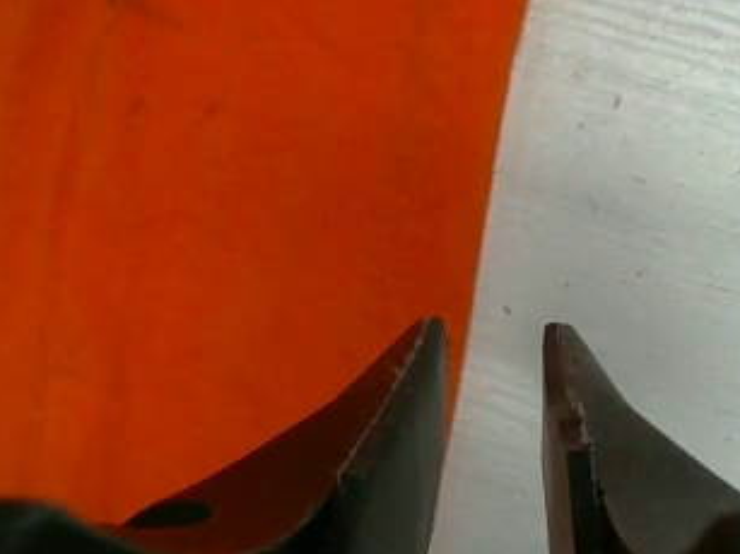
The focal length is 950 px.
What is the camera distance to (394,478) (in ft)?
0.36

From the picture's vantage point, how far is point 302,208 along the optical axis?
0.25 m

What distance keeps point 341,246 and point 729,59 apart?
10.7cm

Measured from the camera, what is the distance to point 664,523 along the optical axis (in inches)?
2.85

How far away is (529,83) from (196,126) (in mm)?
86

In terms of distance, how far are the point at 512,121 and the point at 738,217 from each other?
0.06 meters

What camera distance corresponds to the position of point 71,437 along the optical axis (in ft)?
0.88

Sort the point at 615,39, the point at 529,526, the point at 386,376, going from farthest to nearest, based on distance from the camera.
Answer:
the point at 529,526 > the point at 615,39 > the point at 386,376

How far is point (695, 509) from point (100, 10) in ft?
0.72

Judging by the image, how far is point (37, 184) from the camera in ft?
0.87

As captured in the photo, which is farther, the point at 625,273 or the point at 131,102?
the point at 131,102

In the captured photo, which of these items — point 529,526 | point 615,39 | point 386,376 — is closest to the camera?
point 386,376

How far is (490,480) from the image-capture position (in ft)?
0.81

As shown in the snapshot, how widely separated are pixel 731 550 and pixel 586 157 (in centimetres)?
19.6

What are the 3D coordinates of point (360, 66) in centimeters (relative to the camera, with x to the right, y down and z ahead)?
(-0.2, -5.3, 23.7)

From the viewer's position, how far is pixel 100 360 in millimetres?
265

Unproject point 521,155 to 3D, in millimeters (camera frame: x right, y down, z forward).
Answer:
(38, -30, 233)

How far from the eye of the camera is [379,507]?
9.9 cm

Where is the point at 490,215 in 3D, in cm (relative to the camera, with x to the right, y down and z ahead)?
(3.1, -1.6, 23.7)

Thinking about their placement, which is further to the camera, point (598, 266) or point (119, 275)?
point (119, 275)

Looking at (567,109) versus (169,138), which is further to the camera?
(169,138)

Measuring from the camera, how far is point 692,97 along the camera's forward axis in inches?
8.62

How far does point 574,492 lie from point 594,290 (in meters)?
0.13
